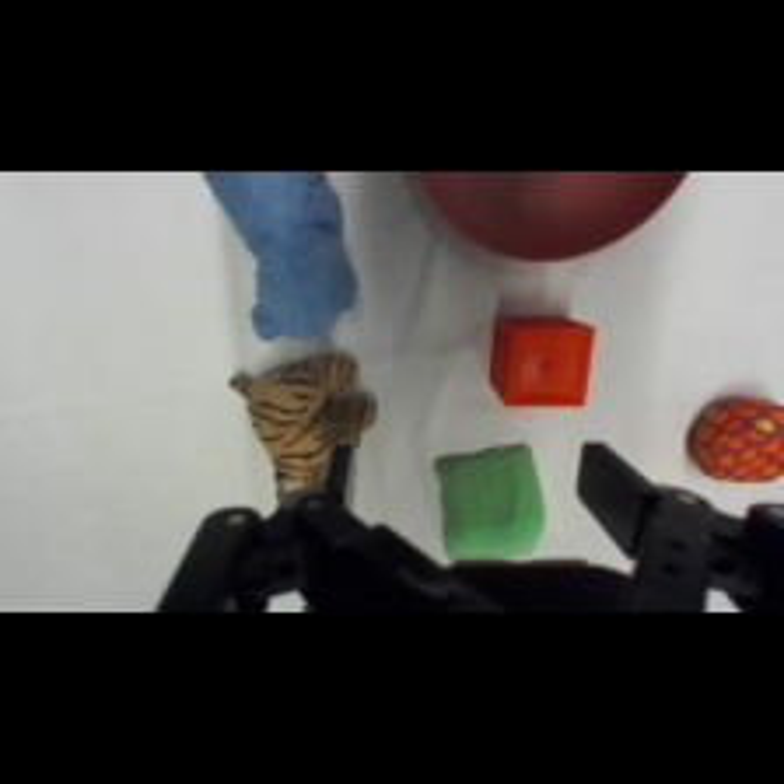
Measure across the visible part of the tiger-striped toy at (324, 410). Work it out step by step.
Physical size ≈ 9.1 cm
Opposite edges: (261, 437), (364, 394)
Size in pixels = √((364 - 261)² + (437 - 394)²) = 112 px
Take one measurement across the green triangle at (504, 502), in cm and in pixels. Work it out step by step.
Physical size ≈ 7.8 cm
Opposite edges: (444, 511), (541, 498)
Size in pixels = √((541 - 444)² + (511 - 498)²) = 98 px
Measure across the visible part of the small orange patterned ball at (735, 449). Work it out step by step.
Physical size ≈ 6.5 cm
Opposite edges: (735, 397), (735, 481)
Size in pixels = 481 - 397 = 84 px
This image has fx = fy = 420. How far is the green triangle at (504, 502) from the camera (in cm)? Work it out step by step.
Distance from the camera = focal length · physical size / size in pixels = 420 · 7.8 / 98 = 33.4 cm
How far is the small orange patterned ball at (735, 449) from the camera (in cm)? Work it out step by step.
Distance from the camera = focal length · physical size / size in pixels = 420 · 6.5 / 84 = 32.5 cm
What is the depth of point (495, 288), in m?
0.325
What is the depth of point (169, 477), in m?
0.379
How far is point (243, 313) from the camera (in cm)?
33.3
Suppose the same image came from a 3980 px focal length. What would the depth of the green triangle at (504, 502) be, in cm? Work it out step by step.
Distance from the camera = focal length · physical size / size in pixels = 3980 · 7.8 / 98 = 316.8 cm
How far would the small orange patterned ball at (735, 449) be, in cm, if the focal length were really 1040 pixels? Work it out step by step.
Distance from the camera = focal length · physical size / size in pixels = 1040 · 6.5 / 84 = 80.5 cm
